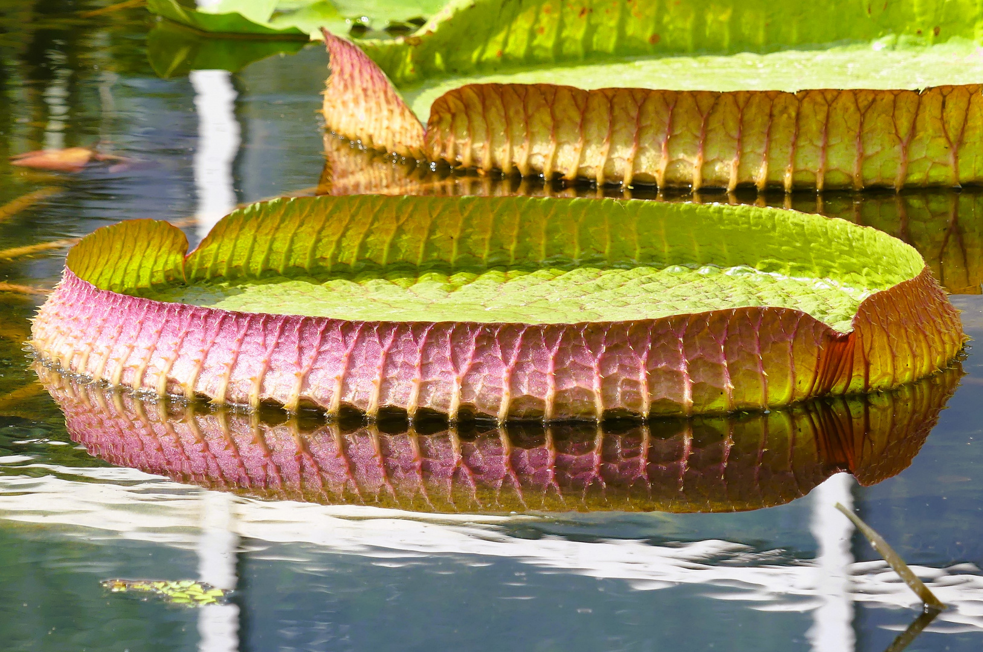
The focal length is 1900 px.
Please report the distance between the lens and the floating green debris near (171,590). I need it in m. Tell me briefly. Roughly 2.14 metres.
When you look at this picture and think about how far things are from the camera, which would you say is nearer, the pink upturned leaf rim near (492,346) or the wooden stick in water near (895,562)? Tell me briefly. That would be the wooden stick in water.
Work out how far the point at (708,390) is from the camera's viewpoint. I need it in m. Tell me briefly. It's about 2.57 metres away.
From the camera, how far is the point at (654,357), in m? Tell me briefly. It's roughly 2.54 metres from the lens.
